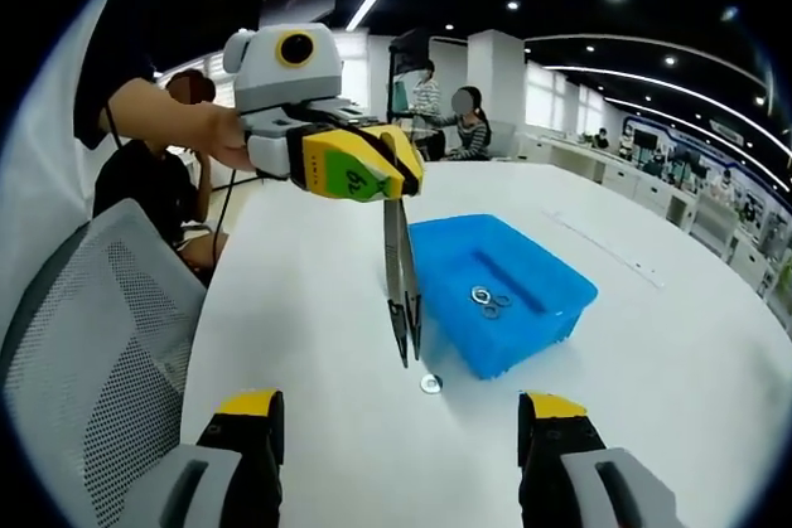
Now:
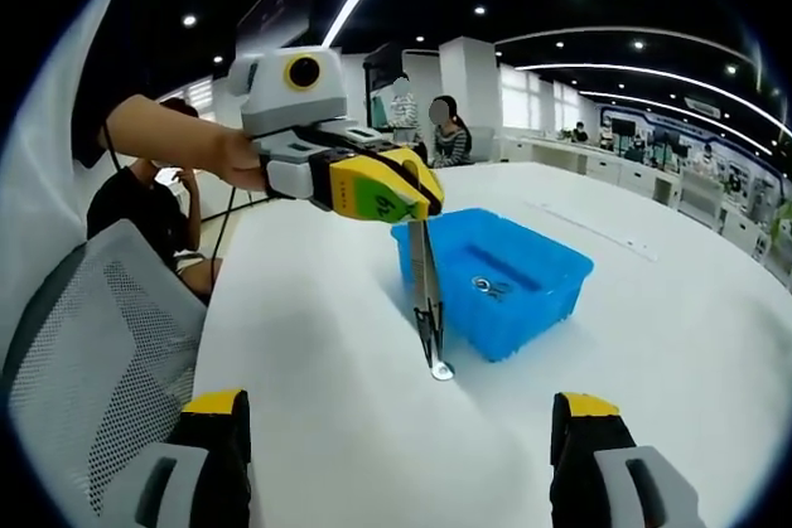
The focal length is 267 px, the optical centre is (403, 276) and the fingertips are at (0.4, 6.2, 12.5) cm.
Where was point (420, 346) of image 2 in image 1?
[395, 345]
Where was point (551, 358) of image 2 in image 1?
[542, 381]
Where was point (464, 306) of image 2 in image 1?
[460, 318]
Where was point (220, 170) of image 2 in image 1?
[212, 150]
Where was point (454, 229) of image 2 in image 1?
[462, 235]
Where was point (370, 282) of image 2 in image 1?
[369, 279]
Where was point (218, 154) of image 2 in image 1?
[211, 134]
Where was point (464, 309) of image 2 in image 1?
[460, 320]
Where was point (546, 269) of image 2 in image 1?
[549, 286]
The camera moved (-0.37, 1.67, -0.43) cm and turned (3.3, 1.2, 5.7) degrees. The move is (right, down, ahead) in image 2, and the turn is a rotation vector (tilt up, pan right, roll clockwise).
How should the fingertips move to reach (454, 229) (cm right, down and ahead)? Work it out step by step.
In image 1: (462, 235)
Lens distortion: too large to triangulate
Estimated depth ~ 30.1 cm
Right of the camera ~ 5.9 cm
Down from the camera ~ -5.4 cm
From the fingertips = (right, down, depth) - fingertips = (5.9, -5.4, 30.1) - (0.4, 6.2, 12.5) = (5.5, -11.6, 17.6) cm
Would the fingertips close on that exact spot? no
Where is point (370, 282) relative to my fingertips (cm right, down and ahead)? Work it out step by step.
In image 1: (369, 279)
Lens distortion: small
Without the rotation = (369, 279) rotated by (-3.3, -1.2, -5.7) degrees = (364, 298)
Shift in y = 298 - 282 = 16 px
Pixels from centre = 298 - 276 = 22 px
Depth = (focal length * move down - pixels from centre * move ahead) / shift = (267 * 1.67 - 22 * (-0.43)) / 16 = (445.89 - (-9.46)) / 16 = 455.35 / 16 = 28.5 cm
Right of the camera = (x - centre x) * depth / focal length = (370 - 403) * 28.5 / 267 = -3.5 cm
Down from the camera = (y - centre y) * depth / focal length = (282 - 276) * 28.5 / 267 = 0.6 cm
From the fingertips = (right, down, depth) - fingertips = (-3.5, 0.6, 28.5) - (0.4, 6.2, 12.5) = (-3.9, -5.6, 16.0) cm
Would the fingertips close on that exact spot? no
